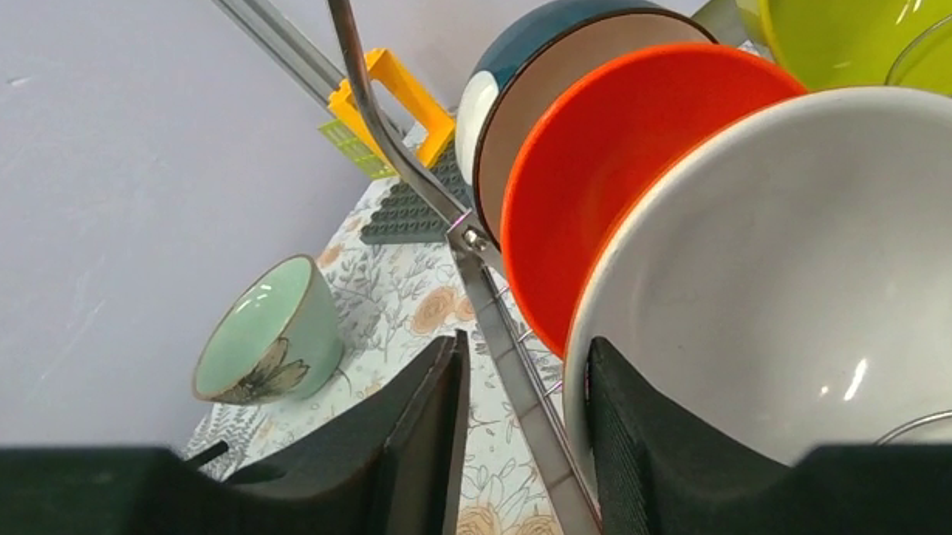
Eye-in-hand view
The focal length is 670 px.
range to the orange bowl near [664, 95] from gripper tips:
10 cm
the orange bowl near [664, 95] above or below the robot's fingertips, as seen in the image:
above
